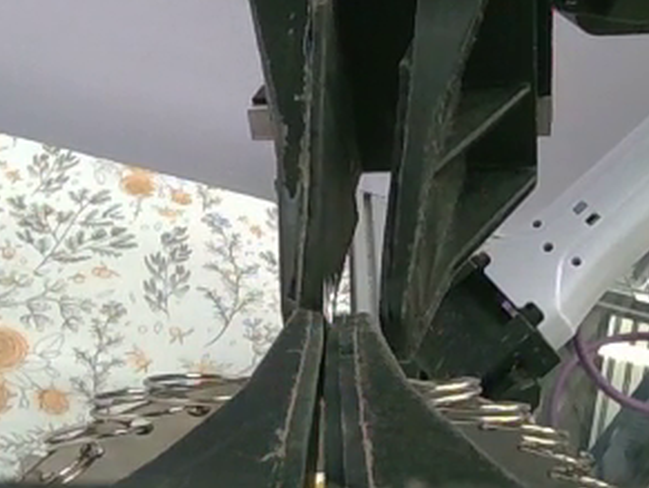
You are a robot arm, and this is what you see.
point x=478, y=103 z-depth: 19.4 centimetres
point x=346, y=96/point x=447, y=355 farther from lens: point x=447, y=355
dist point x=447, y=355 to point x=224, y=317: 20.4 centimetres
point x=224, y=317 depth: 64.7 centimetres
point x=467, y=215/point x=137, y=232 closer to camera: point x=467, y=215
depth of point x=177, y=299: 64.7 centimetres
